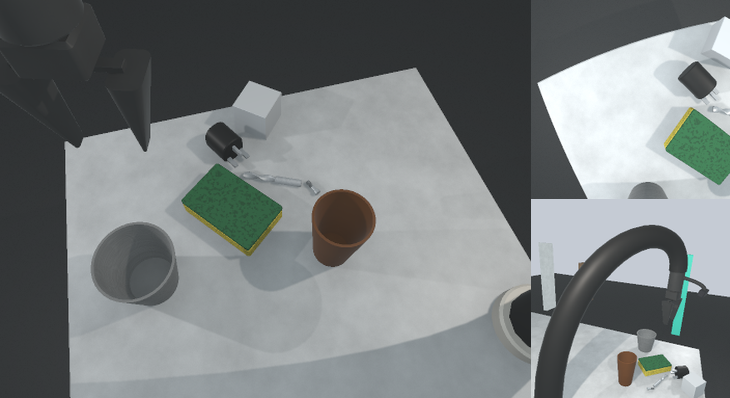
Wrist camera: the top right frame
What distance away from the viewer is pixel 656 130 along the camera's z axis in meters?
0.312

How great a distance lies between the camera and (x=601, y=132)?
1.042ft

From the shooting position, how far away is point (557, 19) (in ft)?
2.970

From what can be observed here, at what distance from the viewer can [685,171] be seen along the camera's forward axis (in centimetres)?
31.6

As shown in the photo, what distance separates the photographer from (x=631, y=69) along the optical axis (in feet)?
1.000

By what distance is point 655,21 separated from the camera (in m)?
0.883

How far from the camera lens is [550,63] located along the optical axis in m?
0.929
